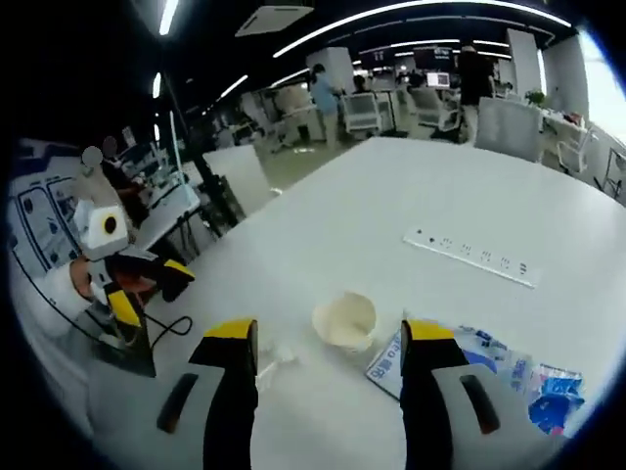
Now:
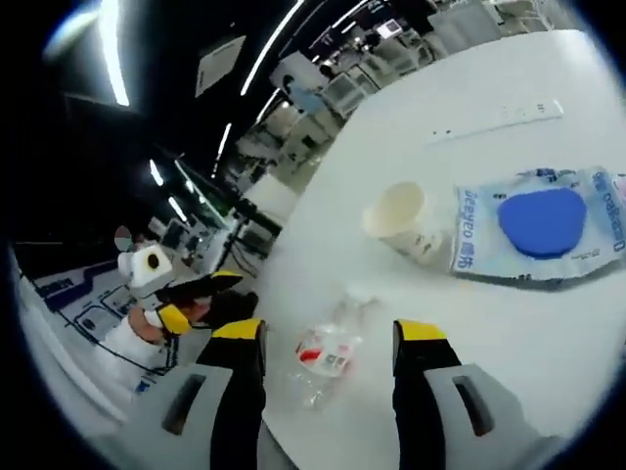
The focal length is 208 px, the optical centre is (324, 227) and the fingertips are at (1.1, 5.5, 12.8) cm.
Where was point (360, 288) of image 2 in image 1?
[286, 342]
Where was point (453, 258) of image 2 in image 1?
[371, 365]
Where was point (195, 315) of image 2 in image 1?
[136, 288]
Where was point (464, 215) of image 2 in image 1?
[396, 339]
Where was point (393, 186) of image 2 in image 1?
[352, 293]
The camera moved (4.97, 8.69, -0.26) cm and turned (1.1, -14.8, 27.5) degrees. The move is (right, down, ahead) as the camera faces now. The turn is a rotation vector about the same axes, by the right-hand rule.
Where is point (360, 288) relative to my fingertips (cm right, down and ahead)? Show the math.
Match in image 1: (286, 342)
Lens distortion: too large to triangulate
Estimated depth ≈ 27.7 cm
Right of the camera ≈ 4.9 cm
Down from the camera ≈ 8.5 cm
Offset = (right, down, depth) − fingertips = (4.9, 8.5, 27.7) − (1.1, 5.5, 12.8) = (3.8, 3.0, 14.9) cm
Between the fingers? no
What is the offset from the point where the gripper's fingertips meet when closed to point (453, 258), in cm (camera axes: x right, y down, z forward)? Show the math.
Match in image 1: (371, 365)
Lens distortion: too large to triangulate
Estimated depth ≈ 17.9 cm
Right of the camera ≈ 13.0 cm
Down from the camera ≈ 3.0 cm
Offset = (right, down, depth) − fingertips = (13.0, 3.0, 17.9) − (1.1, 5.5, 12.8) = (11.9, -2.5, 5.1) cm
Between the fingers? no
